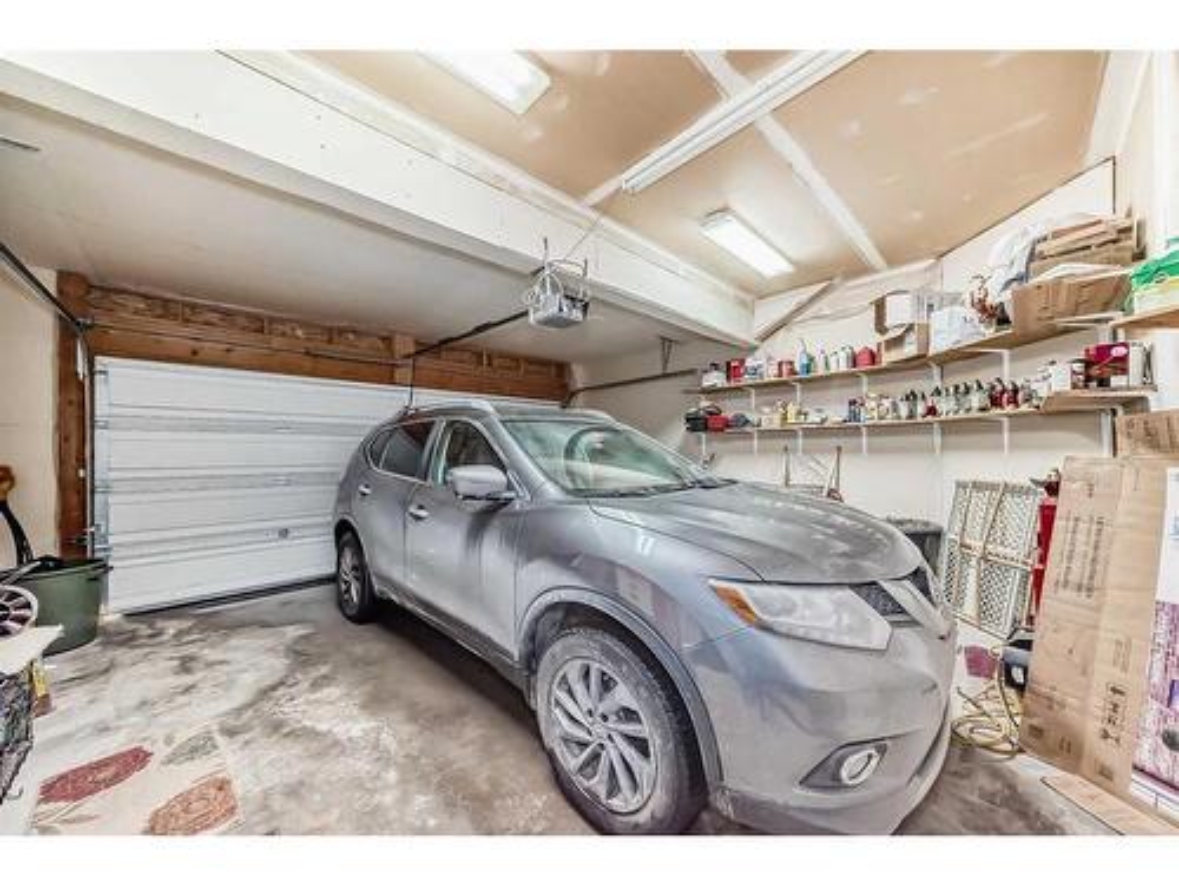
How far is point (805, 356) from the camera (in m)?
4.330
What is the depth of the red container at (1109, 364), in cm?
221.9
